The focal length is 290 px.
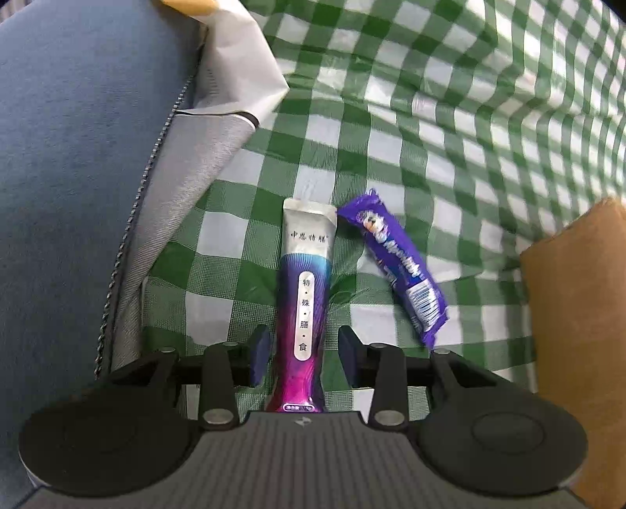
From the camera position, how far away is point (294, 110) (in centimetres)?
24.4

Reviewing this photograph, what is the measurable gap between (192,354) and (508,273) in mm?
289

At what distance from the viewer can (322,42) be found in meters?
0.260

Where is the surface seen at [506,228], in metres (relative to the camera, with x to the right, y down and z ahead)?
(0.216, -0.036, 0.259)

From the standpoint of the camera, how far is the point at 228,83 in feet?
0.620

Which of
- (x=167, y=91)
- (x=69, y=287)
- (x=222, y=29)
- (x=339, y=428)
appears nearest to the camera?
(x=339, y=428)

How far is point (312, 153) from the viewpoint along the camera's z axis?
23.4cm

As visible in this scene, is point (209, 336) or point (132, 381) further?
point (209, 336)

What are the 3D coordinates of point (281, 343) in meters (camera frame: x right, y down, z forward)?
(-0.013, 0.045, 0.156)

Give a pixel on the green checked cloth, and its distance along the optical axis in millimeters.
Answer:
(450, 129), 301 millimeters

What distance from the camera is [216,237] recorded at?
19.5cm

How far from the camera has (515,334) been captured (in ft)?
0.715

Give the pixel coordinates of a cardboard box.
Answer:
[575, 298]

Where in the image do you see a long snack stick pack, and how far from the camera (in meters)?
[304, 298], 0.164 meters

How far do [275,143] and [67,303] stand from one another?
19.5cm

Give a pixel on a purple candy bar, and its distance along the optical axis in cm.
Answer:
(395, 266), 19.5 cm

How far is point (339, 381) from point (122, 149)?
19.4 centimetres

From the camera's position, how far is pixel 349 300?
7.76 inches

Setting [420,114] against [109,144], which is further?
[420,114]

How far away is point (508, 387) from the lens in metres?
0.061

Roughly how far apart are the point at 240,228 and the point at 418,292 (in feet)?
0.432
